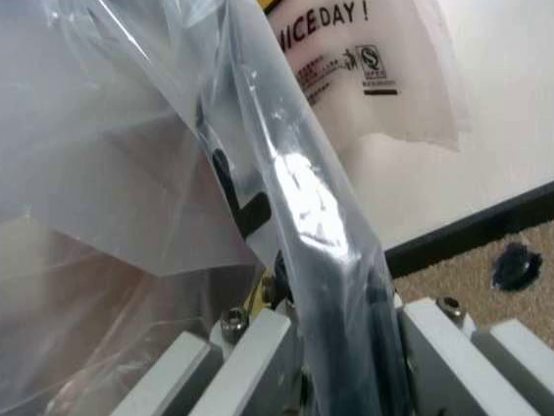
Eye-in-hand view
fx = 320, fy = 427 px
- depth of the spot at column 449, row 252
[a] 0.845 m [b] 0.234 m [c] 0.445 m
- c
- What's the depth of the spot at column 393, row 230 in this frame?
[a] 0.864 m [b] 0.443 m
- b
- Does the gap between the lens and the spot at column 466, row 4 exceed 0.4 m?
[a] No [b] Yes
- a
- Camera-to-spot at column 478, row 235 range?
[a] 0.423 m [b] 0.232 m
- a
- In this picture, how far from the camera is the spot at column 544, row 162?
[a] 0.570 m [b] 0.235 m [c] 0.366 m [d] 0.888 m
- c
